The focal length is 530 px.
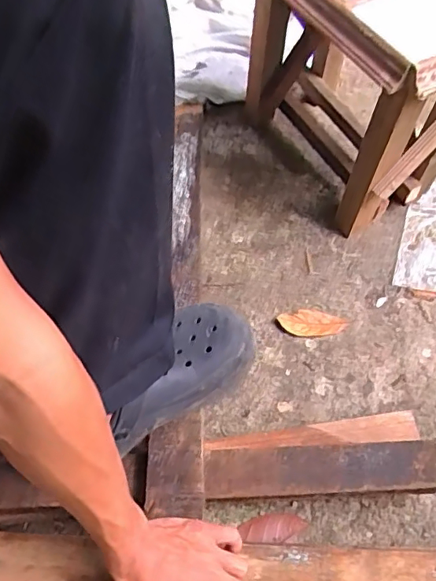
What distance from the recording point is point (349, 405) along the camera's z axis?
28.30 inches

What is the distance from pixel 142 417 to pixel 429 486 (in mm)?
330

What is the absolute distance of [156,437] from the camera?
23.03 inches

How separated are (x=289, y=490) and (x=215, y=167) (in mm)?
590

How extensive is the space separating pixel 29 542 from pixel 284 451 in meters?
0.29

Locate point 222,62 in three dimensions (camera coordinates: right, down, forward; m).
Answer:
(0.008, -0.445, 1.077)

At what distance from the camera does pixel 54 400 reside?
0.31m

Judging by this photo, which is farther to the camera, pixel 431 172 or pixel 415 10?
pixel 431 172

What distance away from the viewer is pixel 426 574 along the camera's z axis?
0.53 metres

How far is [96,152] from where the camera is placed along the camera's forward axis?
31.3cm

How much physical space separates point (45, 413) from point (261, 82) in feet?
2.75

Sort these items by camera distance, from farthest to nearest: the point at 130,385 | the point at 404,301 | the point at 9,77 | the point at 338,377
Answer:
the point at 404,301, the point at 338,377, the point at 130,385, the point at 9,77

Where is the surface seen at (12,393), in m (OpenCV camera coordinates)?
(-0.117, 0.059, 0.298)

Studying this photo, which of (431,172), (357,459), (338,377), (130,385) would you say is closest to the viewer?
(130,385)

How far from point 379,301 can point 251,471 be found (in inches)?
14.26

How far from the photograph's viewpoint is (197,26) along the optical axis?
1137 millimetres

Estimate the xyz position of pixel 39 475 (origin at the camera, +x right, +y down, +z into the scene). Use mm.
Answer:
(-122, 127, 355)

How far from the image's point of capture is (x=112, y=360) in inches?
18.77

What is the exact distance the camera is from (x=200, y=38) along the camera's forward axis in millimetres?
1143

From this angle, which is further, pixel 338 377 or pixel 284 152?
pixel 284 152

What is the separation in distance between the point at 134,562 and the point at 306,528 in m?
0.25

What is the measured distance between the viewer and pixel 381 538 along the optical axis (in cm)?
62.7

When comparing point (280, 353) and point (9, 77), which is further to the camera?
point (280, 353)
